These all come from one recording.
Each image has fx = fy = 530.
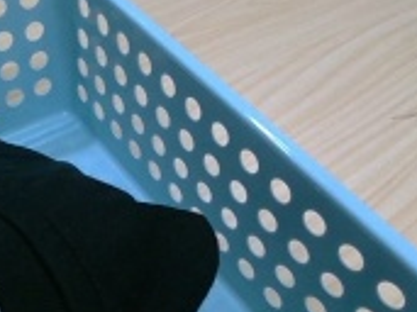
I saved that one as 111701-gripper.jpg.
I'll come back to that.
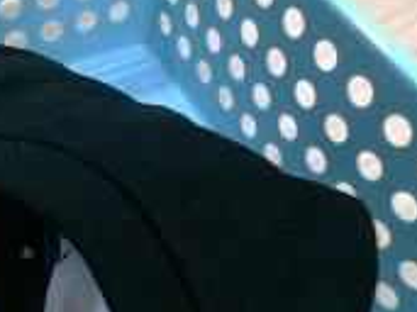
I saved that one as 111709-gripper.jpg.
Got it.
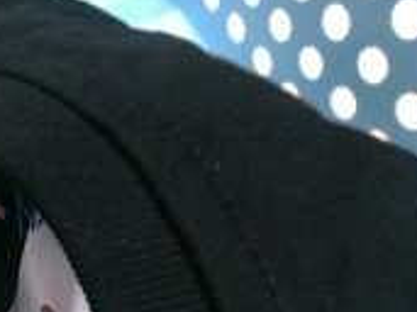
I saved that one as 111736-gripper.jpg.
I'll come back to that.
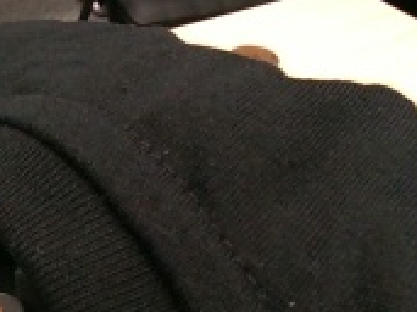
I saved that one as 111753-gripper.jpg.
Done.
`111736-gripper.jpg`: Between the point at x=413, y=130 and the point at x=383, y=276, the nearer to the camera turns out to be the point at x=383, y=276.
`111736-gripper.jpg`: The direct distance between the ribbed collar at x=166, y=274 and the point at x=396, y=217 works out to 0.037 m.
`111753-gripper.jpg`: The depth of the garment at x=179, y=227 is 0.067 m.
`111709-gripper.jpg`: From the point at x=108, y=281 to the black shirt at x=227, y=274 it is 0.020 m.
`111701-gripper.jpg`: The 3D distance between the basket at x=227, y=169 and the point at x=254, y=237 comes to 0.027 m.
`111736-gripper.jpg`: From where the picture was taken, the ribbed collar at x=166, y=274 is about 0.063 m away.
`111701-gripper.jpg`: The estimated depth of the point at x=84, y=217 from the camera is 0.131 m.
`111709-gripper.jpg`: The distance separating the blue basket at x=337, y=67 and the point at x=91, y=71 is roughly 0.117 m.
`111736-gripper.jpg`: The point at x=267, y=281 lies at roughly 0.065 m from the camera.
